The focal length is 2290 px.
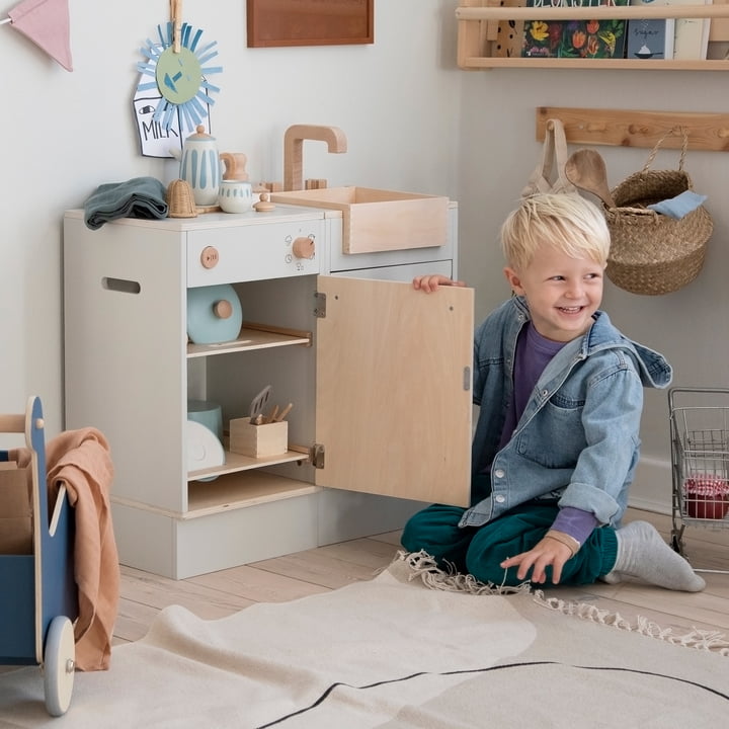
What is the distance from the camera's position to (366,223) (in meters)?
4.43

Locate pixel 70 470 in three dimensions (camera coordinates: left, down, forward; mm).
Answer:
(411, 148, 3194)

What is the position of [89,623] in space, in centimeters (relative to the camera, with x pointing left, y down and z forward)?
(39, 37, 325)

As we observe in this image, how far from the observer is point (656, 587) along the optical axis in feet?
13.6

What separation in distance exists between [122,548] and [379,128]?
1.42m

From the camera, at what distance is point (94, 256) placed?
4256 millimetres

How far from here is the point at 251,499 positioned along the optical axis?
4.36 m

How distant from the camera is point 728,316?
15.9 feet

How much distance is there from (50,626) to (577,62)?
2397 mm

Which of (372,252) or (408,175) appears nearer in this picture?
(372,252)

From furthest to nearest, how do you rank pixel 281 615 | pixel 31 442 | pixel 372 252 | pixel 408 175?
pixel 408 175 > pixel 372 252 > pixel 281 615 > pixel 31 442

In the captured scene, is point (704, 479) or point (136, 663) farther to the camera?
point (704, 479)

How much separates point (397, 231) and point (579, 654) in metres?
1.24

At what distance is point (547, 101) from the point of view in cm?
530

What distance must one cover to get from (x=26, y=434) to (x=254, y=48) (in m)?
1.99

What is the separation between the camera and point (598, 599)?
4016mm

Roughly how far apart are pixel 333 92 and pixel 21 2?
1178mm

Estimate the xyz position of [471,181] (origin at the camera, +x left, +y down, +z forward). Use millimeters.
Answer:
(-263, -449, 5616)

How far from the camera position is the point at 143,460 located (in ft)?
13.9

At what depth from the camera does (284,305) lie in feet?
15.0

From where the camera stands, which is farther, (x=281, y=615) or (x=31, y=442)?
(x=281, y=615)

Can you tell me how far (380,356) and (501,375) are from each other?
0.26m

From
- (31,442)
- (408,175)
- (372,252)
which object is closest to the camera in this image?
(31,442)
